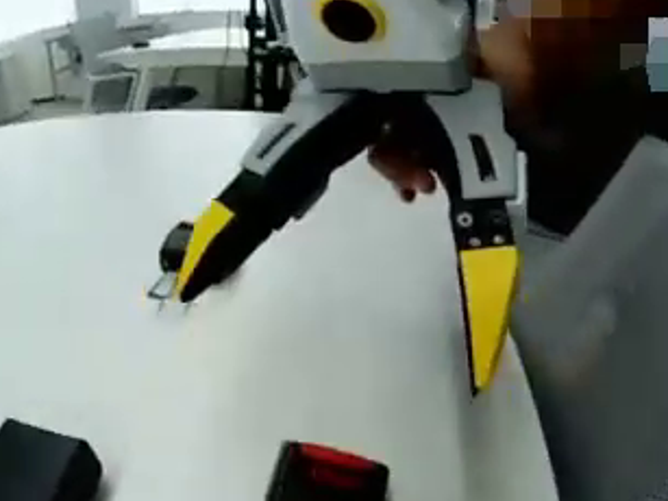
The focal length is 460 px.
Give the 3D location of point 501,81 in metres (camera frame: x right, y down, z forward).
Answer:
(0.088, -0.089, 0.216)

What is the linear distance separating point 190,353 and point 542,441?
21.9 centimetres

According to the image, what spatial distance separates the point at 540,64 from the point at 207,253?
20.3 cm

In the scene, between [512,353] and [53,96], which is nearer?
[512,353]

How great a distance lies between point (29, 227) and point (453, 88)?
0.385 meters

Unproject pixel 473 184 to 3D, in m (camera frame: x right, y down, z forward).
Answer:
(0.054, -0.027, 0.172)

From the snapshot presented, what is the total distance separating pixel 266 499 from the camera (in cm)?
16.7

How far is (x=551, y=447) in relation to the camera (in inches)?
10.24

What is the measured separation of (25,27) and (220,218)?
4.729m

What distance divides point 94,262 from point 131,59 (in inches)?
72.19

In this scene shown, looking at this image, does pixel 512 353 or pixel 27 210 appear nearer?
pixel 512 353

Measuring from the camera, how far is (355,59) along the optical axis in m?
0.188

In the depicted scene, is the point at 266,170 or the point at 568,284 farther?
the point at 568,284

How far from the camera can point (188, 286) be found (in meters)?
0.203

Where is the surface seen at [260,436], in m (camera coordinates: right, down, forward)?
(-0.035, 0.092, 0.213)

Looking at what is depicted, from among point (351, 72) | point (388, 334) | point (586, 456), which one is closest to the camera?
point (351, 72)

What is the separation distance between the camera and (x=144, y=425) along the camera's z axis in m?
0.207

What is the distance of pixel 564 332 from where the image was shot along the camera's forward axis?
0.972ft

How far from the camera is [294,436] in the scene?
0.217 metres

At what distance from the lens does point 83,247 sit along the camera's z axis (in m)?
0.347

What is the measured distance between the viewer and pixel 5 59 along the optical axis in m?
3.195

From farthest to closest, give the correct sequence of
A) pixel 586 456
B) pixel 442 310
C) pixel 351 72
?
pixel 442 310
pixel 586 456
pixel 351 72

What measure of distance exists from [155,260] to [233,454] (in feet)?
0.615
